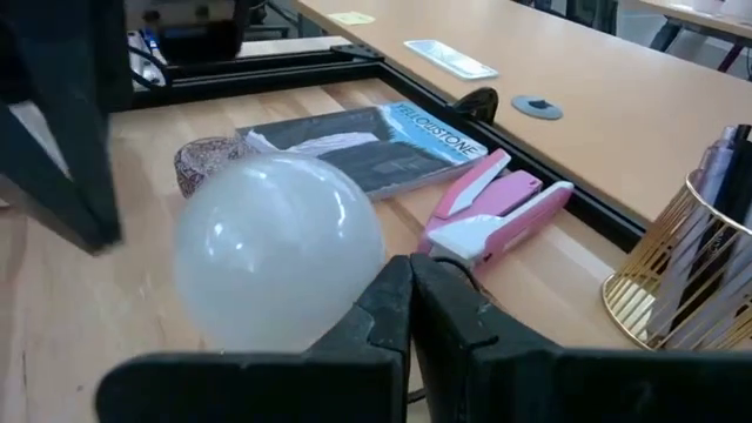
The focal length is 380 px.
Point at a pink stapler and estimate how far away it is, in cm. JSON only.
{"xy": [491, 212], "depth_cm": 28.9}
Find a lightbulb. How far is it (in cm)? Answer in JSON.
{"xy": [280, 254], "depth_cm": 9.9}
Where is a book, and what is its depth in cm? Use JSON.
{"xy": [395, 148], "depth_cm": 38.3}
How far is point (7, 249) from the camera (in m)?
0.246
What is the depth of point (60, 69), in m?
0.103
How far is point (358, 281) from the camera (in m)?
0.108
